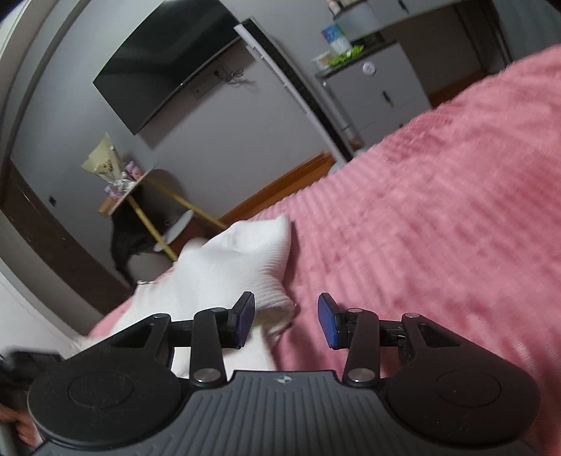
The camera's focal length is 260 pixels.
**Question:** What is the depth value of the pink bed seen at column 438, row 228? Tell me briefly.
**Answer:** 6.2 inches from the camera.

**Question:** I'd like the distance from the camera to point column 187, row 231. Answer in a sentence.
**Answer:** Its depth is about 67.5 inches.

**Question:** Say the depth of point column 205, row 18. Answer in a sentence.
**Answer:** It's roughly 40.3 inches from the lens.

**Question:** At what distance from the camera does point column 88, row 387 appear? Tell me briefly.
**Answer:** 1.6 inches, roughly.

